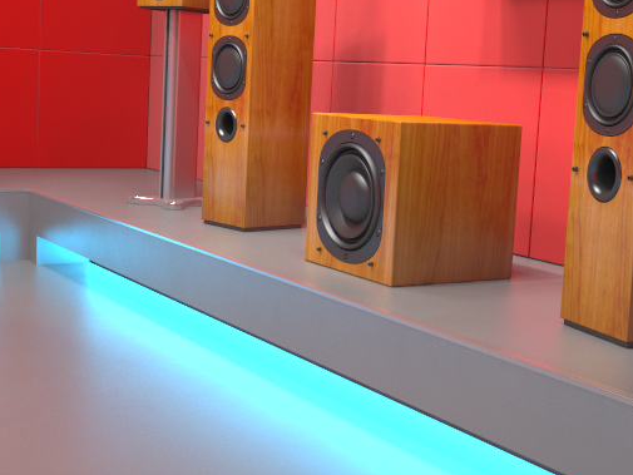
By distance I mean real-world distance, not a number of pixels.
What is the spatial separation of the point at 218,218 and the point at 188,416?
105cm

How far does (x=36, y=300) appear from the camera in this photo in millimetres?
3296

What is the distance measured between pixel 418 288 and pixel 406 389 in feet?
1.24

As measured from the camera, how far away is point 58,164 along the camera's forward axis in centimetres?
479

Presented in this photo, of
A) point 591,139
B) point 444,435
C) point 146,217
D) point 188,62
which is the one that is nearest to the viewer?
point 591,139

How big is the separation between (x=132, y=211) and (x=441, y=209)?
4.37ft

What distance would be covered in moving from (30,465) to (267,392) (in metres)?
0.64

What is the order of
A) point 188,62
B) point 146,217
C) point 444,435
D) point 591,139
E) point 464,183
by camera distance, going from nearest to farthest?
point 591,139, point 444,435, point 464,183, point 146,217, point 188,62

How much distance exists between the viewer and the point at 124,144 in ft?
16.2

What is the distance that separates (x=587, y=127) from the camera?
2.03 meters

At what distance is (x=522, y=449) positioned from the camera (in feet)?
5.96

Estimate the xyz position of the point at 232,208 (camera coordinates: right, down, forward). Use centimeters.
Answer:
(-24, -8, 317)

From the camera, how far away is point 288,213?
3242 mm

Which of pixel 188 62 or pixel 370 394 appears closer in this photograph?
pixel 370 394

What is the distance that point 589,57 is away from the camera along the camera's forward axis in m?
2.03

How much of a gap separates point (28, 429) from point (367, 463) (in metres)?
0.65

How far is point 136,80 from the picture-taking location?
4.92 m

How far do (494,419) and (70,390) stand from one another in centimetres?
98

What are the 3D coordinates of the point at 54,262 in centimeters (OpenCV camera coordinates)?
(-91, 9, 391)

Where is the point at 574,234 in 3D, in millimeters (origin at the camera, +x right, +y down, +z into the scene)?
(484, -5, 2075)

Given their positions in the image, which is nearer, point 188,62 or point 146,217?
point 146,217

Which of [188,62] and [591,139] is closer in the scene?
[591,139]

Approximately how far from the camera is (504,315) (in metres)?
2.18
